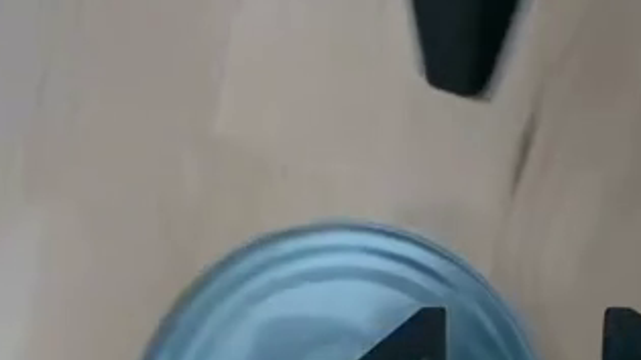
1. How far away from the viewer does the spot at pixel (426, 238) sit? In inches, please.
roughly 7.5in
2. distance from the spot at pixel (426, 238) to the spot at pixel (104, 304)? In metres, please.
roughly 0.101m
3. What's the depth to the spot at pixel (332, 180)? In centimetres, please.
roughly 20.2cm
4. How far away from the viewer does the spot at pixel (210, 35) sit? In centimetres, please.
roughly 22.2cm
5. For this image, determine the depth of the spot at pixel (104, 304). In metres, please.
roughly 0.214m
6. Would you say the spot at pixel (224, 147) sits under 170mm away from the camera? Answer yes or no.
no
